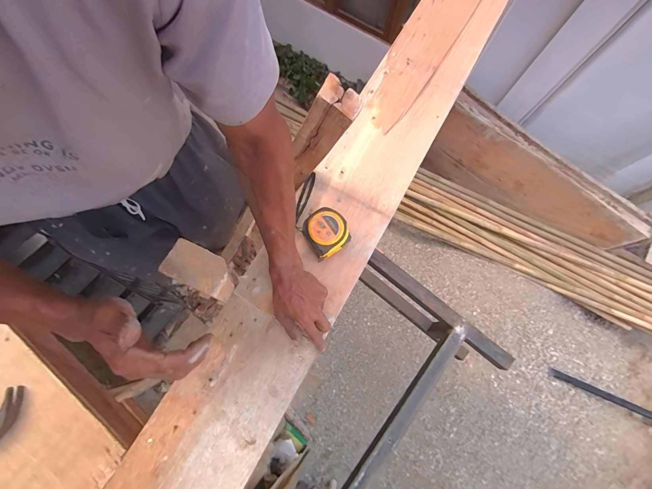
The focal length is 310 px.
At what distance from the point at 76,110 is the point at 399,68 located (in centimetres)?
63.3

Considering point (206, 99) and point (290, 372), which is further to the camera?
point (290, 372)

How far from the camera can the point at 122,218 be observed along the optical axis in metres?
0.518

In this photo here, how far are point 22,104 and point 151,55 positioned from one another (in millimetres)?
86

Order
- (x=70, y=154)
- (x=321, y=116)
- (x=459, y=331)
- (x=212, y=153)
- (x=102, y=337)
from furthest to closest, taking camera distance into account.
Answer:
(x=459, y=331) > (x=212, y=153) > (x=321, y=116) > (x=102, y=337) > (x=70, y=154)

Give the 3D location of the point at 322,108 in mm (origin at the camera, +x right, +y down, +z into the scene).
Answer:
(-5, -166, 376)

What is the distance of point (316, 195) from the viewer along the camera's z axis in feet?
1.917

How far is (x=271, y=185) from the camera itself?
36.5 centimetres

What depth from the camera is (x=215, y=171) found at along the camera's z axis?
580mm

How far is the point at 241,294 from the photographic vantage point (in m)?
0.534

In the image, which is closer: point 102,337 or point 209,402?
point 102,337

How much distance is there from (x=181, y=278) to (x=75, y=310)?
0.408 ft

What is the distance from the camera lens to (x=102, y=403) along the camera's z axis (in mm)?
509

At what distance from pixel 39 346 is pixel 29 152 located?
1.445 feet

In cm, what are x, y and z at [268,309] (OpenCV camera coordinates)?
(-9.9, 11.2, 52.7)

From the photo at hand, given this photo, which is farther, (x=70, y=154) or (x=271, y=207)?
(x=271, y=207)

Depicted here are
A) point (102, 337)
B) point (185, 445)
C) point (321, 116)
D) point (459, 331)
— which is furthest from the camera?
point (459, 331)

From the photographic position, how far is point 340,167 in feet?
1.976

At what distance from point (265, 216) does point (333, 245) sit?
145 millimetres

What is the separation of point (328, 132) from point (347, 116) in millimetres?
47

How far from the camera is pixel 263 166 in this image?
0.346m

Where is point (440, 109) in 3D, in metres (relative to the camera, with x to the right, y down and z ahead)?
(0.235, -0.278, 0.633)

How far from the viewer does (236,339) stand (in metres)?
0.514
